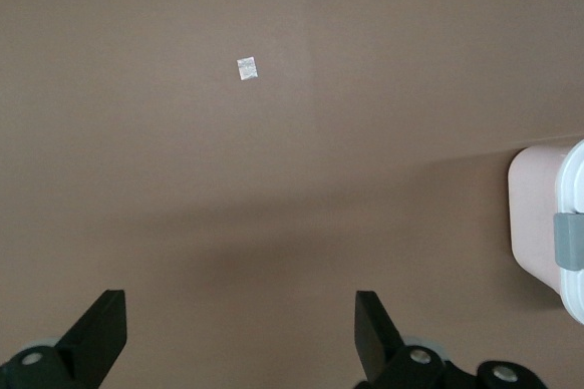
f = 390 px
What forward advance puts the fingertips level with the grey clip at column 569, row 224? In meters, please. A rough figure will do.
The grey clip at column 569, row 224 is 0.27 meters ahead.
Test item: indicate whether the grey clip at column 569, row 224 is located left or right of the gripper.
Looks like right.
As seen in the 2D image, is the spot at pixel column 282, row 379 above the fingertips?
No.
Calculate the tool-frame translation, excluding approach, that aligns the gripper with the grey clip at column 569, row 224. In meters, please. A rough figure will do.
It's 0.35 meters right and 0.04 meters down in the gripper's frame.
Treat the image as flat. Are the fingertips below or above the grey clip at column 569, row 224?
In the image, the fingertips are below the grey clip at column 569, row 224.
